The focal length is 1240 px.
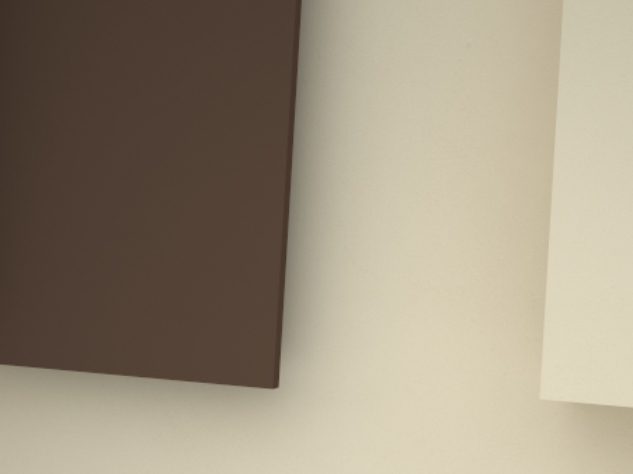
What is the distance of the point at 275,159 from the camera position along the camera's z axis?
3.05 metres

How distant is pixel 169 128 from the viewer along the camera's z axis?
315 cm

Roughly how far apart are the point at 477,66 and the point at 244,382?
96 cm

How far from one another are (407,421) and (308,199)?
0.61 m

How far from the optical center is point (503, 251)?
2.99m

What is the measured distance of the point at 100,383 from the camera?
3.35 metres

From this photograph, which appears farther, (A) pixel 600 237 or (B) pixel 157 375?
(B) pixel 157 375

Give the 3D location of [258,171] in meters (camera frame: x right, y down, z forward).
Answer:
(-0.14, -0.16, 3.07)

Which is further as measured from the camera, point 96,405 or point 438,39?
point 96,405

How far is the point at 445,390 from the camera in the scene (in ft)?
9.94

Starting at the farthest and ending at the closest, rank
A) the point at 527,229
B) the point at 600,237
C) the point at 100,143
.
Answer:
the point at 100,143 → the point at 527,229 → the point at 600,237

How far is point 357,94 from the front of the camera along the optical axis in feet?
10.2

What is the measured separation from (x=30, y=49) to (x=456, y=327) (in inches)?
51.2

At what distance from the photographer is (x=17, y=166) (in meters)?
3.29

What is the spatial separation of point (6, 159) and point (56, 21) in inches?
14.7

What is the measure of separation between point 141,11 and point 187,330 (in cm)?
80

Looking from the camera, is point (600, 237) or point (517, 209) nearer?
point (600, 237)

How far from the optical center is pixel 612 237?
2623 mm

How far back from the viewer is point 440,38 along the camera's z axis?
3.05 m

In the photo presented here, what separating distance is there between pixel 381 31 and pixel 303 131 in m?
0.32

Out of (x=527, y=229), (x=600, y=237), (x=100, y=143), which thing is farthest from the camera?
(x=100, y=143)

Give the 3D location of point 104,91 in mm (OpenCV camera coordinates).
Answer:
(-525, -364, 3214)

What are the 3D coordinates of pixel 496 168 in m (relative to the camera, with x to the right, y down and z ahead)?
(0.44, -0.17, 2.99)
